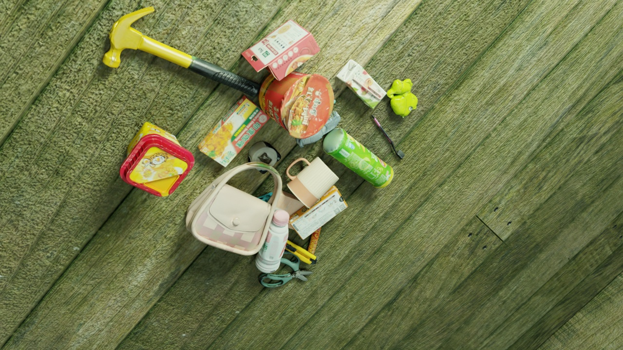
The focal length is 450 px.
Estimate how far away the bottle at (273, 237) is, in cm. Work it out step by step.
Opposite edges: (284, 210), (264, 272)
Real size across the view ~ 17.0 cm
Apparent size = sqrt((284 - 264)**2 + (272 - 210)**2) = 65 px
Distance from the camera = focal length * real size / apparent size = 450 * 17.0 / 65 = 117.7 cm
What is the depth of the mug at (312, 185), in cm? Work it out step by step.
Opposite edges: (292, 162), (324, 194)
Real size across the view ~ 11.3 cm
Apparent size = sqrt((324 - 292)**2 + (194 - 162)**2) = 45 px
Distance from the camera = focal length * real size / apparent size = 450 * 11.3 / 45 = 113.0 cm
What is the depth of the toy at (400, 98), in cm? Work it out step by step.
Opposite edges: (395, 79), (407, 115)
Real size across the view ~ 9.5 cm
Apparent size = sqrt((407 - 395)**2 + (115 - 79)**2) = 38 px
Distance from the camera = focal length * real size / apparent size = 450 * 9.5 / 38 = 112.5 cm
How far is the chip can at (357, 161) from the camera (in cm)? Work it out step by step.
Opposite edges: (326, 134), (389, 183)
Real size across the view ~ 20.4 cm
Apparent size = sqrt((389 - 326)**2 + (183 - 134)**2) = 80 px
Distance from the camera = focal length * real size / apparent size = 450 * 20.4 / 80 = 114.8 cm
